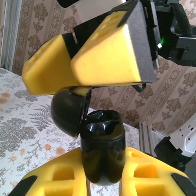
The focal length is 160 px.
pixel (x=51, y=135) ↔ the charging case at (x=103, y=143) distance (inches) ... 19
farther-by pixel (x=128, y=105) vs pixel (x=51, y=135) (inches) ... 10
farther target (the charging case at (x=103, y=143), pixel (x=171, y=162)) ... pixel (x=171, y=162)
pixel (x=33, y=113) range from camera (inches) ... 22
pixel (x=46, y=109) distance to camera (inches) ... 24
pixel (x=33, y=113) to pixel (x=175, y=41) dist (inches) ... 20
